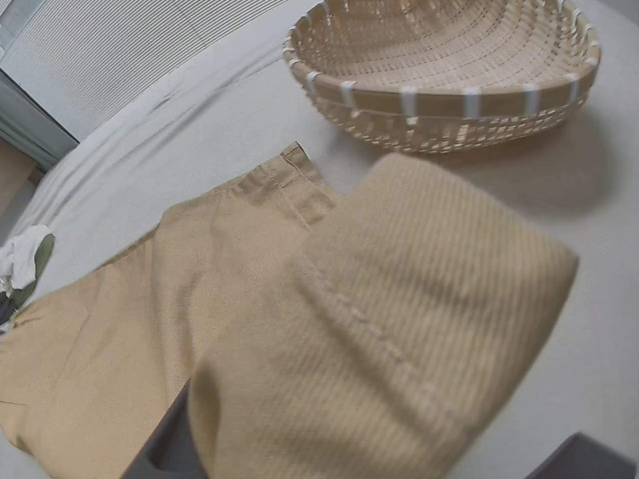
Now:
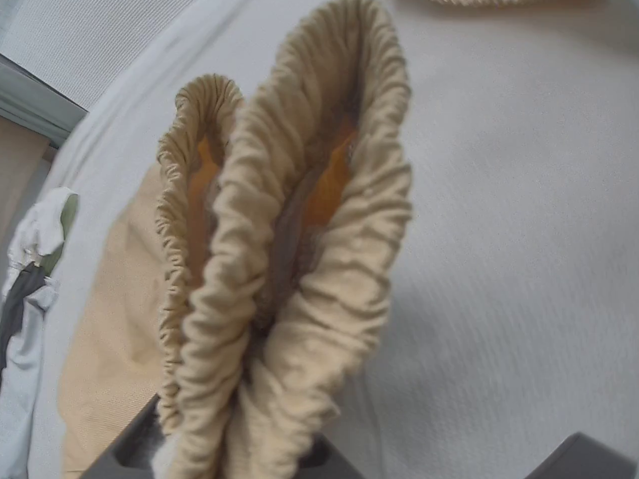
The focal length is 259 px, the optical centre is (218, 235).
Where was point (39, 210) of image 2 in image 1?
[16, 243]
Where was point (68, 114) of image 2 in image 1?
[58, 141]
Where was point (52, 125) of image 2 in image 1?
[42, 149]
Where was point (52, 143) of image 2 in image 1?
[40, 166]
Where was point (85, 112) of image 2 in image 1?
[74, 142]
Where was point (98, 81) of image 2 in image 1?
[92, 111]
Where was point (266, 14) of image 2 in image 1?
[238, 107]
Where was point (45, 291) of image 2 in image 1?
[12, 325]
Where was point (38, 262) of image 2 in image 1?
[9, 293]
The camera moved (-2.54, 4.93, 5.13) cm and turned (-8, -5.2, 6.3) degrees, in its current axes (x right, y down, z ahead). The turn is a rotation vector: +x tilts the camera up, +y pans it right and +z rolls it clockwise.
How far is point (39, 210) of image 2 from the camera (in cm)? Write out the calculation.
Same point in image 1: (16, 243)
Lens distortion: too large to triangulate
Depth by eye ~ 51.5 cm
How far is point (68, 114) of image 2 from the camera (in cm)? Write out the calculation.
Same point in image 1: (58, 141)
Lens distortion: too large to triangulate
Depth by eye ~ 112.9 cm
